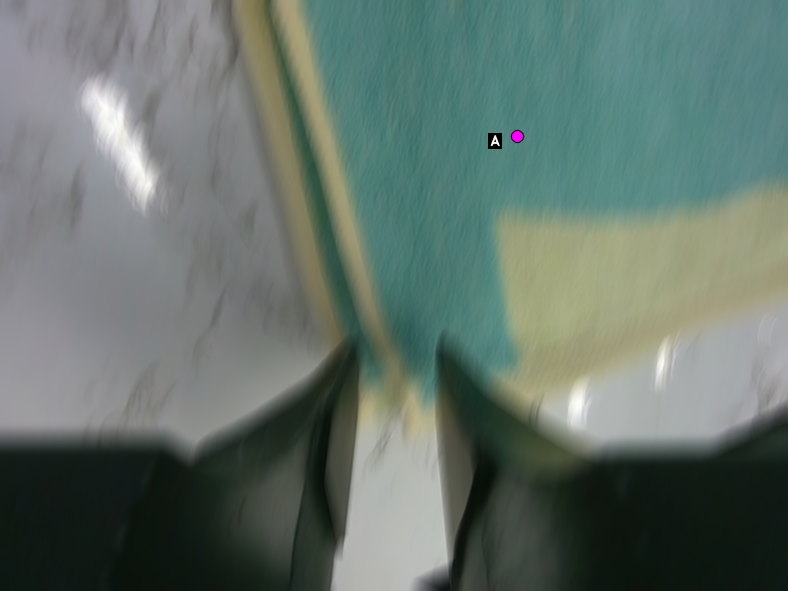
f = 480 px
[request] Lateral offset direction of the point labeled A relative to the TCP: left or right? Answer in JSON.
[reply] {"answer": "right"}
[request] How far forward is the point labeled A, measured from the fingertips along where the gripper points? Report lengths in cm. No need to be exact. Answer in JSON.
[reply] {"answer_cm": 4}
